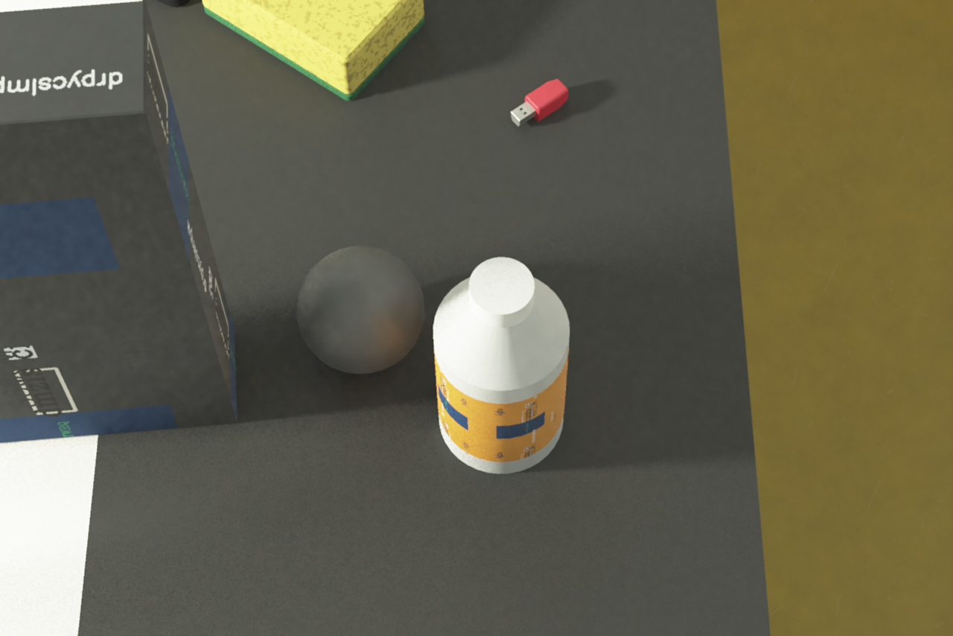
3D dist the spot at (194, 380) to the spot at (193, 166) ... 17 cm
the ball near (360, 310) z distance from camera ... 92 cm
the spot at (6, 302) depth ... 83 cm
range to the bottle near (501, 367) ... 85 cm
